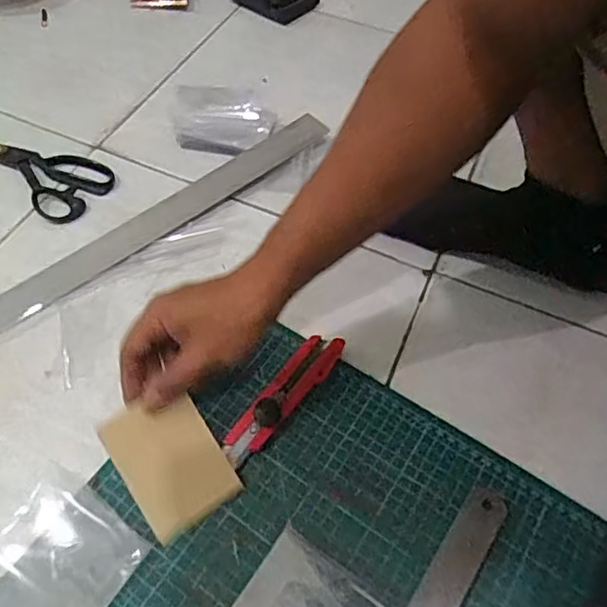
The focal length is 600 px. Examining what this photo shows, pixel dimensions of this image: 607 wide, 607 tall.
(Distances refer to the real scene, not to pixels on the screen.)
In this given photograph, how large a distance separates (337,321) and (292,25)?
0.511 meters

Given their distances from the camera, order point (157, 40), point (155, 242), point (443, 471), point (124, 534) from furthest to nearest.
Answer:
point (157, 40)
point (155, 242)
point (443, 471)
point (124, 534)

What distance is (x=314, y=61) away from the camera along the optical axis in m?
0.796

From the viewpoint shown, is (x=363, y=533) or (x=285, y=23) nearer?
(x=363, y=533)

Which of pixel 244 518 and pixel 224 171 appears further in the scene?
pixel 224 171

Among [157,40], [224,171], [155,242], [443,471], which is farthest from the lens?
[157,40]

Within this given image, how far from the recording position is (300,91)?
75.6cm

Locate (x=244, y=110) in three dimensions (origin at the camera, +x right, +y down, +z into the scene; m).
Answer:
(-0.068, -0.222, 0.675)

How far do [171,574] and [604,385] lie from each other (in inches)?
15.08

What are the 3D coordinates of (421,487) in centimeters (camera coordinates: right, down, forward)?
(8.9, 13.9, 47.2)

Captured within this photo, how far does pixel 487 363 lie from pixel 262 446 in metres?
0.214

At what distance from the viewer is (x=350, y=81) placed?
2.546 ft

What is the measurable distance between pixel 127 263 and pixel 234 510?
0.837 feet

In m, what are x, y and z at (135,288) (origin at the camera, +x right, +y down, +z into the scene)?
(-0.158, -0.014, 0.556)

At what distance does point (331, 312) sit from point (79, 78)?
0.458 m

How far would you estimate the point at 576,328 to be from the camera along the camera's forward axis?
22.14 inches

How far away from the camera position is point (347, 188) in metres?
0.416

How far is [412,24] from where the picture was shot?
14.87 inches

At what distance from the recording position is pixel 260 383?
509 mm

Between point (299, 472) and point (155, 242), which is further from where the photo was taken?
point (155, 242)

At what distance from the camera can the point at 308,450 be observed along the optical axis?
0.481 m

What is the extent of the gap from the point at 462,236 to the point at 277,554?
348 mm

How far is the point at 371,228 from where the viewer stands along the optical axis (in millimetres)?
438
